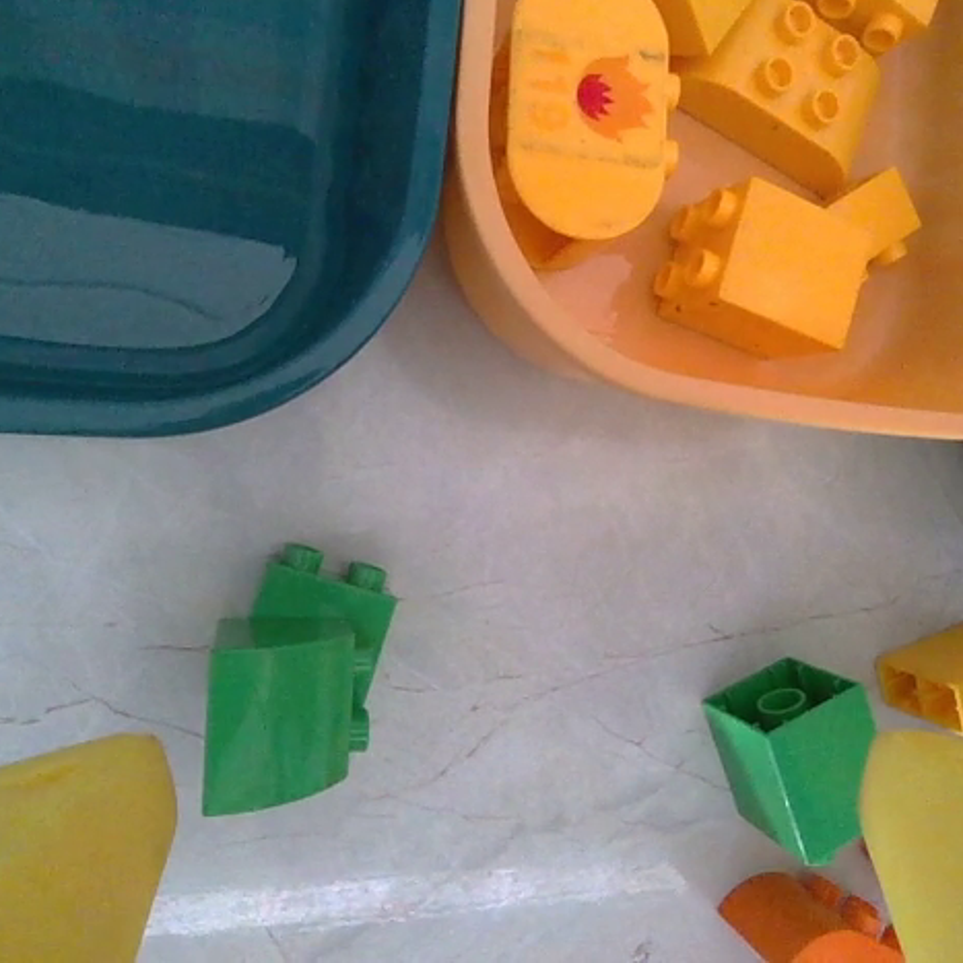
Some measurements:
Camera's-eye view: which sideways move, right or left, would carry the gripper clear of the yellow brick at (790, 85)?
Left
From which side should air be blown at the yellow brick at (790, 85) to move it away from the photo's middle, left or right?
Left
